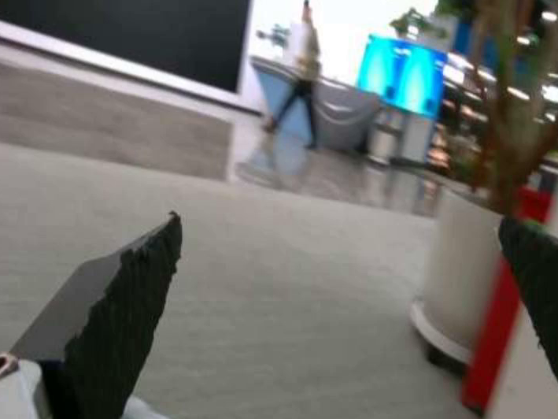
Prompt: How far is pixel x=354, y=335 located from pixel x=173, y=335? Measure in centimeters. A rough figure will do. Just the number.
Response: 62

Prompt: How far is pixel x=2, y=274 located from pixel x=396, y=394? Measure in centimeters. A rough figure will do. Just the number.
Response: 117

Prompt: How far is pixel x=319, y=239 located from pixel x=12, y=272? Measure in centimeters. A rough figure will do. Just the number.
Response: 135

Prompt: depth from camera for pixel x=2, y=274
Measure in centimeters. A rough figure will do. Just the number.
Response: 113

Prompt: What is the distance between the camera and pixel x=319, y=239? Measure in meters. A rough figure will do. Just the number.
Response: 2.07

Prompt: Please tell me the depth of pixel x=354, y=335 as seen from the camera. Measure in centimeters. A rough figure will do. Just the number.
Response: 133

